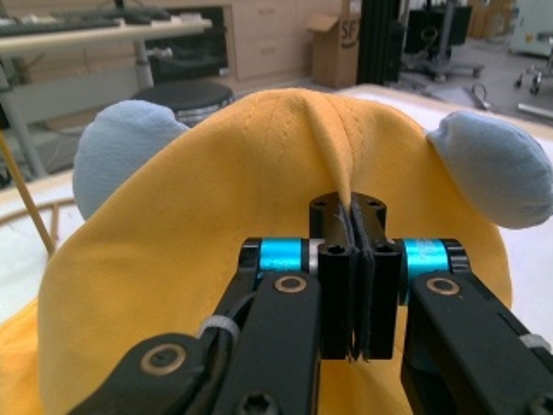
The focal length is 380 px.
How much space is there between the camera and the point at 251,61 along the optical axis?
285.8 centimetres

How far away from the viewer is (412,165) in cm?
15.0

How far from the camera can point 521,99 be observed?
260.7cm

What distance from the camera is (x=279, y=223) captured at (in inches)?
5.22

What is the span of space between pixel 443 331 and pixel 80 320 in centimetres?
10.4

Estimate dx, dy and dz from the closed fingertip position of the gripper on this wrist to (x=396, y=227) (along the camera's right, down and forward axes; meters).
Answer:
(0.030, 0.001, 0.038)

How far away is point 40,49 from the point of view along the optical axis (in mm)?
1160

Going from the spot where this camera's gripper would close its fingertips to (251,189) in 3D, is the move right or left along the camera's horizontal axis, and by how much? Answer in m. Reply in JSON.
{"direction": "left", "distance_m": 0.027}

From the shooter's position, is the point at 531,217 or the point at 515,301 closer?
the point at 531,217

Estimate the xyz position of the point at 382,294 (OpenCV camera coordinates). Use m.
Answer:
(0.023, 0.019, 0.080)

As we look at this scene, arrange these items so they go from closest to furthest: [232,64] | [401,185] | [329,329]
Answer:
[329,329] < [401,185] < [232,64]

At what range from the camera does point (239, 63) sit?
2.81 meters

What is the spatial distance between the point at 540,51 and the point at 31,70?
427.4cm

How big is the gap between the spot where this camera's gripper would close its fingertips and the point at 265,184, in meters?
0.03

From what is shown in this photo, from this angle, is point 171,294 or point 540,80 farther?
point 540,80

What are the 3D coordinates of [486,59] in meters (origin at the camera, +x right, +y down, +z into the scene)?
(2.212, -1.560, 3.761)

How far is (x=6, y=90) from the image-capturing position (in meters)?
1.49

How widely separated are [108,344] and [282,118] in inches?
3.51

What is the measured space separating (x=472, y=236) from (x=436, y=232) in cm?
1.6

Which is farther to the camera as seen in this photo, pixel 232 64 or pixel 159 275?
pixel 232 64

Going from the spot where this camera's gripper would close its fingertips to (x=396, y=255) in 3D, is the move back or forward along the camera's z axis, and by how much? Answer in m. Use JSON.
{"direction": "back", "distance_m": 0.035}

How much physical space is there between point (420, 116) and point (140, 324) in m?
0.50

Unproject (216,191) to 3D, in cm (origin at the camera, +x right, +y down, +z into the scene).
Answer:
(-2.0, -0.6, 12.8)

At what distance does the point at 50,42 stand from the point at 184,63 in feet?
4.71

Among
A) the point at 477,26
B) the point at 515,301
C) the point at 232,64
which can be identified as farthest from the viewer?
the point at 477,26

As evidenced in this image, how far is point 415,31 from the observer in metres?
3.37

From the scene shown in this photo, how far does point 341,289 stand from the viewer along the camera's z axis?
80 millimetres
